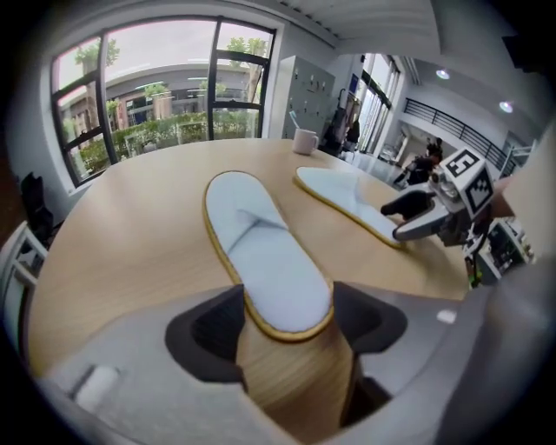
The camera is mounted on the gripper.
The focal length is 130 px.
| distance from camera to pixel 206,269 (centimetres) | 11.4 |
| closest between pixel 241,275 and pixel 209,216 | pixel 241,275 |
| farther-by pixel 344,189 vs pixel 258,264 (centimetres) | 14.7 |
| range to pixel 371,199 (centimetres) | 29.2 |
